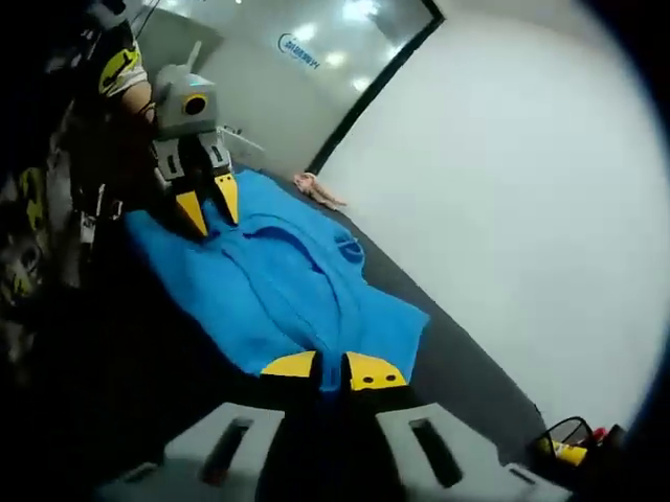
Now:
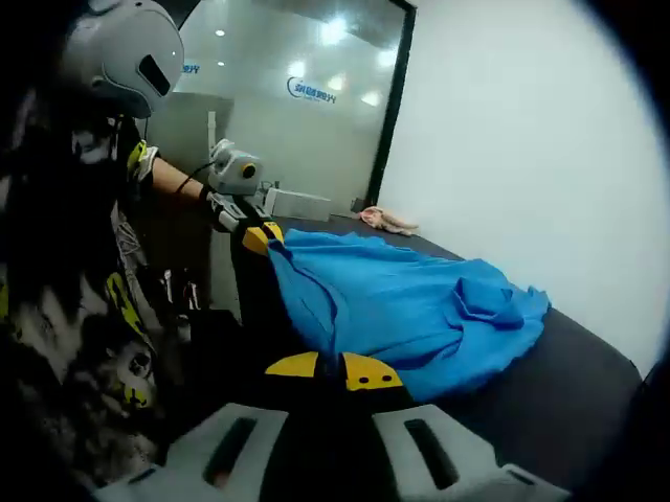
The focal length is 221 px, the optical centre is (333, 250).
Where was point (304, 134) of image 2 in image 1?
[274, 88]
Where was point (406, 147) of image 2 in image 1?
[366, 133]
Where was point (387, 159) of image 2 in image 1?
[344, 137]
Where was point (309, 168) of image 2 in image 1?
[266, 121]
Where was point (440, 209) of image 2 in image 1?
[374, 197]
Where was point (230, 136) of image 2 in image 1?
[206, 71]
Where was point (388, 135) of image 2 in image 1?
[354, 115]
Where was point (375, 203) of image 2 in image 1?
[316, 172]
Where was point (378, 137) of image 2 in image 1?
[344, 114]
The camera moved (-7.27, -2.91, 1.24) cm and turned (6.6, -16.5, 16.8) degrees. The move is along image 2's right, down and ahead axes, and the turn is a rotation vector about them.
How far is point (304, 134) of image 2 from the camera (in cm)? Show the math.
In image 1: (274, 88)
Lens distortion: too large to triangulate
Depth ≈ 88.4 cm
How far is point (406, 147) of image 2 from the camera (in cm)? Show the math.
In image 1: (366, 133)
Lens distortion: too large to triangulate
Depth ≈ 92.8 cm
